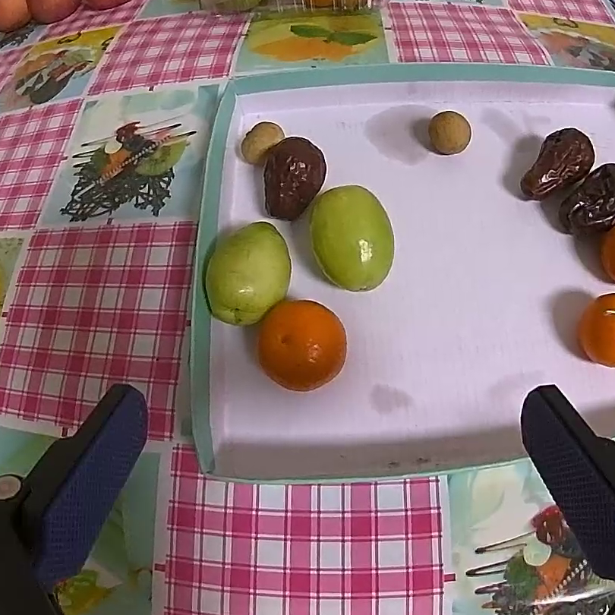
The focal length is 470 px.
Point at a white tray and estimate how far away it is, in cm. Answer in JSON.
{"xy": [470, 320], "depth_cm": 22.3}
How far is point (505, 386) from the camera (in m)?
0.207
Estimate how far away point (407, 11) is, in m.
0.371
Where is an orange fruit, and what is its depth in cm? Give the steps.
Pixel: (301, 338)
Opposite edges: (302, 300), (302, 390)
Size in pixels = 390 − 300 = 90 px
Physical size ≈ 3.8 cm
Distance from the camera = focal length × physical size / size in pixels = 470 × 3.8 / 90 = 19.8 cm
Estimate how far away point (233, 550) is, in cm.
17.5
